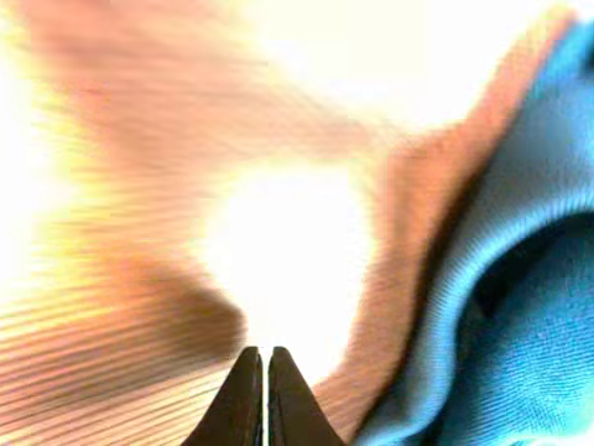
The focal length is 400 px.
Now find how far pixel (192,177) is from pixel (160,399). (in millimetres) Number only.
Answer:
52
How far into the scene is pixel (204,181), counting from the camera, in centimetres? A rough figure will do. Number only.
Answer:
7
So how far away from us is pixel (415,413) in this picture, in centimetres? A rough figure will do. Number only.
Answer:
14
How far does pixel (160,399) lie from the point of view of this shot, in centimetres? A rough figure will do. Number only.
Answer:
9
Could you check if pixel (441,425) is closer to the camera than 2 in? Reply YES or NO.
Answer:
NO.
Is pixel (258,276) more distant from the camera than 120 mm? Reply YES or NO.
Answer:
NO.
